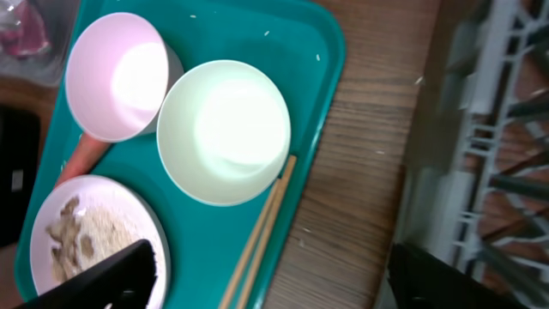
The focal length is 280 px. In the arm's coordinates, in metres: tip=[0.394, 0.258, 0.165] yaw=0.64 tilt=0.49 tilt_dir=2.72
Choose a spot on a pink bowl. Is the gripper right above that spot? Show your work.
Pink bowl: pixel (116, 76)
Going straight down, the gripper lands at: (317, 189)
Offset right in the image ≈ -0.218 m
Offset up in the image ≈ 0.115 m
Image right, in the arm's axes = (cos(yaw), sin(yaw)) = (cos(0.64), sin(0.64)) = (0.802, 0.597)
Image up, in the arm's axes = (-sin(yaw), cos(yaw)) = (-0.597, 0.802)
Move = offset right * image right + offset up * image up = -0.218 * (0.802, 0.597) + 0.115 * (-0.597, 0.802) = (-0.243, -0.038) m
Goal = tip + move = (0.394, 0.258) + (-0.243, -0.038) = (0.151, 0.220) m
Length of the move = sqrt((-0.243)^2 + (-0.038)^2) = 0.246 m
Lined up (within 0.02 m)? 0.246 >= 0.02, so no
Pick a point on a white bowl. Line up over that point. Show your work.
White bowl: pixel (225, 133)
Going straight down, the gripper lands at: (317, 189)
Offset right in the image ≈ -0.091 m
Offset up in the image ≈ 0.052 m
Image right, in the arm's axes = (cos(yaw), sin(yaw)) = (cos(0.64), sin(0.64)) = (0.802, 0.597)
Image up, in the arm's axes = (-sin(yaw), cos(yaw)) = (-0.597, 0.802)
Move = offset right * image right + offset up * image up = -0.091 * (0.802, 0.597) + 0.052 * (-0.597, 0.802) = (-0.104, -0.013) m
Goal = tip + move = (0.394, 0.258) + (-0.104, -0.013) = (0.290, 0.245) m
Length of the move = sqrt((-0.104)^2 + (-0.013)^2) = 0.105 m
Lined up to begin with (within 0.02 m)? 0.105 >= 0.02, so no
